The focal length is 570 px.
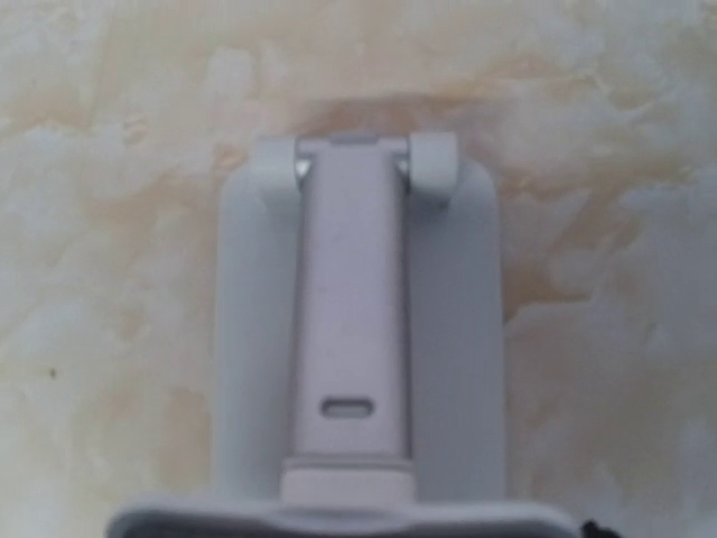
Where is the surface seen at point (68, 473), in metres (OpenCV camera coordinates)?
(-0.073, 0.053, 0.133)

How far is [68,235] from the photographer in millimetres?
146

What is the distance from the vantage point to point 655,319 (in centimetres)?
13.5

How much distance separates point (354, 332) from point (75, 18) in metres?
0.138

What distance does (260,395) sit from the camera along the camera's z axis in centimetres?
13.3

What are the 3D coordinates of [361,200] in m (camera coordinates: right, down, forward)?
(0.002, -0.014, 0.116)

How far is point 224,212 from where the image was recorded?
14.4 cm

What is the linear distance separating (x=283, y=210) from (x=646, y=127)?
101mm

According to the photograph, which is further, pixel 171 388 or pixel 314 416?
pixel 171 388

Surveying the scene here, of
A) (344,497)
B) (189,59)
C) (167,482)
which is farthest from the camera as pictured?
(189,59)

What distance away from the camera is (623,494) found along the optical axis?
12.7cm

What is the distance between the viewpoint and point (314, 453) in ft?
0.286

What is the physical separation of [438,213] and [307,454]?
7.2cm

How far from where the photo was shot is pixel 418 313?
0.135 m

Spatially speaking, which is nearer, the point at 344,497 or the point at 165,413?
the point at 344,497

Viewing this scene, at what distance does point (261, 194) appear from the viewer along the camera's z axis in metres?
0.130

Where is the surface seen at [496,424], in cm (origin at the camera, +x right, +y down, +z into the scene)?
(3.4, 3.6, 13.0)

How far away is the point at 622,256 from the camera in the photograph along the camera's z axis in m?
0.138

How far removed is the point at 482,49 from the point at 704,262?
3.28 inches

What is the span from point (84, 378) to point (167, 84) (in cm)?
8.3

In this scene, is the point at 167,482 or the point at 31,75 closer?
the point at 167,482

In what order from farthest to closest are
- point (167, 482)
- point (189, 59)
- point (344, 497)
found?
point (189, 59), point (167, 482), point (344, 497)

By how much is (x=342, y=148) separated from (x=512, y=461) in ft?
0.272
